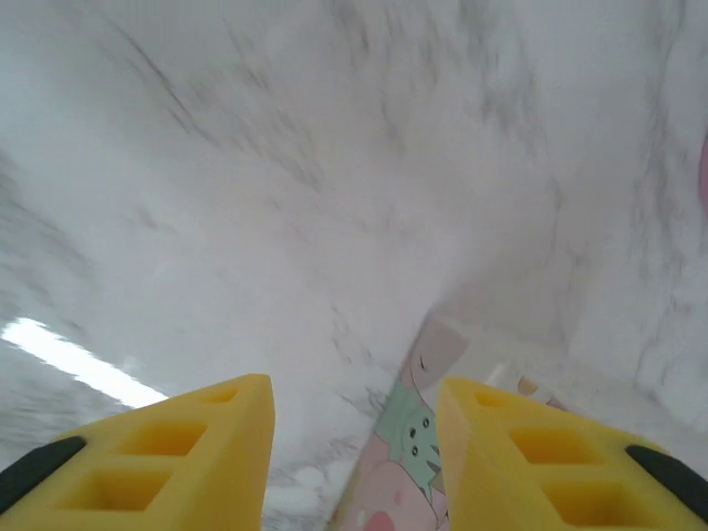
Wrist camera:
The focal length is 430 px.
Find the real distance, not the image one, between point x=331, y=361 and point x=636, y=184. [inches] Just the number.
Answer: 7.8
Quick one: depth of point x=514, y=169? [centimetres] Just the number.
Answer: 20.6
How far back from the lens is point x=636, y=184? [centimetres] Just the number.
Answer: 24.1
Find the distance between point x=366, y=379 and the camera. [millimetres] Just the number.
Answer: 206
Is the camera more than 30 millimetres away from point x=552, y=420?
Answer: Yes
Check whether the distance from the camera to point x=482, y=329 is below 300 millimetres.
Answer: Yes
